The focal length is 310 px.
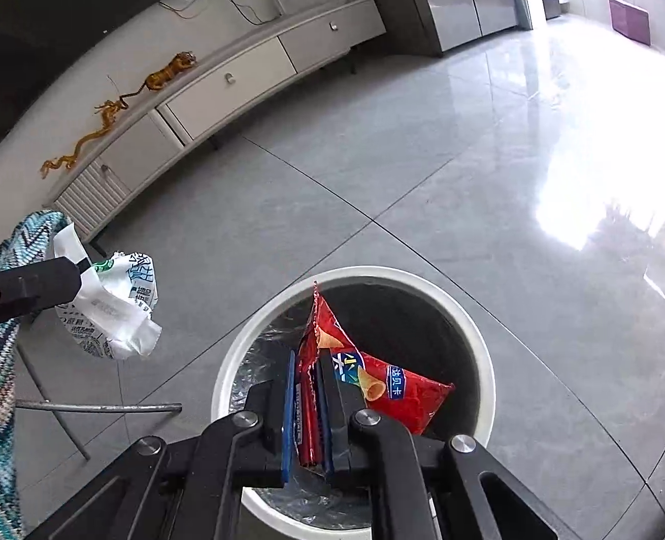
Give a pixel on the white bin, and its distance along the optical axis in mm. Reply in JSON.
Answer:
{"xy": [352, 275], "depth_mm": 311}

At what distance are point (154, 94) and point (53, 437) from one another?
1437mm

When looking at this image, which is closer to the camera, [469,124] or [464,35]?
[469,124]

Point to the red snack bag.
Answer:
[388, 382]

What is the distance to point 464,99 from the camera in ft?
3.07

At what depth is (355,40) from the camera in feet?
4.12

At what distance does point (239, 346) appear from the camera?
0.30 meters

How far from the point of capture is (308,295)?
31.9cm

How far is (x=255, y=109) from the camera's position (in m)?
1.50

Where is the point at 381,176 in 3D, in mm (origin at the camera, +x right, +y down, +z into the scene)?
(137, -252, 813)

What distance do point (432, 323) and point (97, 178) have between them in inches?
52.93

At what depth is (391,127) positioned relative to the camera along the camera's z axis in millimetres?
945

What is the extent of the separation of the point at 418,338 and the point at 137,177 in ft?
4.22

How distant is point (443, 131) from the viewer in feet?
2.79

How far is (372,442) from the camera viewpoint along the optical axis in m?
0.07

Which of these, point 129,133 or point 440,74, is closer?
point 129,133

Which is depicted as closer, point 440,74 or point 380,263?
point 380,263

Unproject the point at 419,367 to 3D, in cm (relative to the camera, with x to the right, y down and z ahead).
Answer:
(10.4, 11.3, 34.6)

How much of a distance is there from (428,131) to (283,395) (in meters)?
0.97
